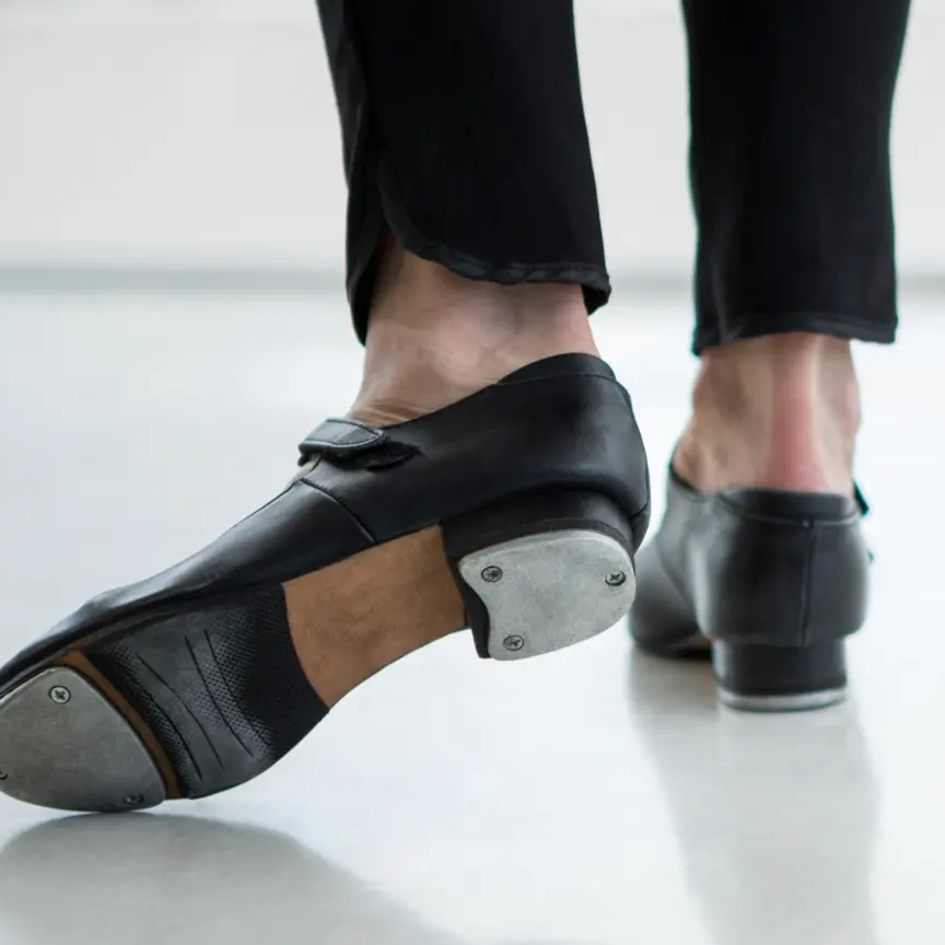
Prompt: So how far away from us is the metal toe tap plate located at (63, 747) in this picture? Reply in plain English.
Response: Along the camera's viewing axis, the metal toe tap plate located at (63, 747) is 1.058 m out.

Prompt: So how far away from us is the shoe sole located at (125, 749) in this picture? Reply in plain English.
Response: Along the camera's viewing axis, the shoe sole located at (125, 749) is 1.063 m out.

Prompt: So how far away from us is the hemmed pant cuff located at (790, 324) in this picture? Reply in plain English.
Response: Along the camera's viewing axis, the hemmed pant cuff located at (790, 324) is 1.180 m out.

